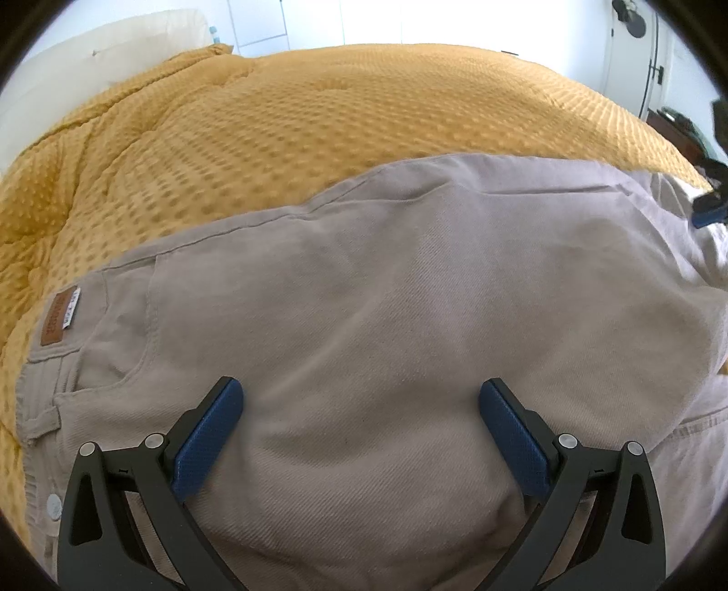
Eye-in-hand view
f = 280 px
1. Could you tell me how far apart the point at (295,251) and the point at (262,418) really are, in meters? Return JSON.
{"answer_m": 0.086}
2. Tell me how far into the scene the point at (448,206) sits, measured from the camera. (Unit: meters) Return JSON.
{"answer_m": 0.160}
3. Point to a mustard bedspread. Return JSON.
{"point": [273, 127]}
